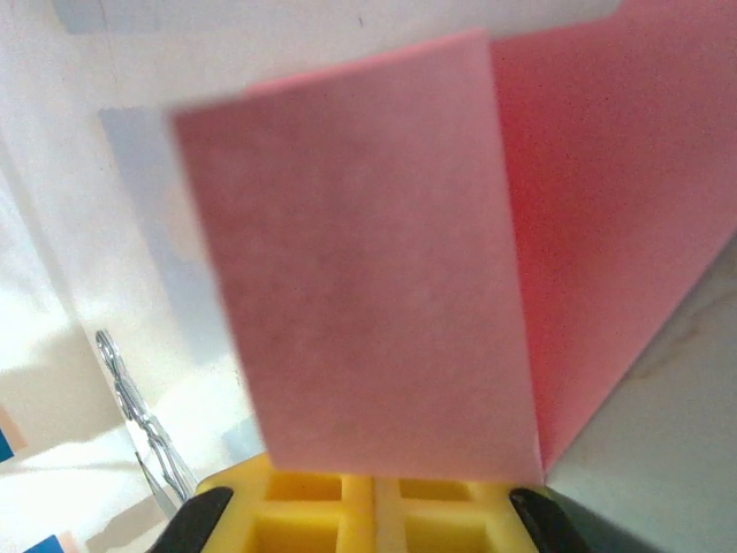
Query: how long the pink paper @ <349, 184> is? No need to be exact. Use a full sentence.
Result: The estimate for the length of the pink paper @ <349, 184> is 6 centimetres.
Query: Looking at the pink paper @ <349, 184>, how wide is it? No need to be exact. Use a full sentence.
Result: The real width of the pink paper @ <349, 184> is roughly 4 centimetres.
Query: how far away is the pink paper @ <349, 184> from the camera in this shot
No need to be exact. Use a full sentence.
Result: In camera coordinates, the pink paper @ <349, 184> has a depth of 6 centimetres.
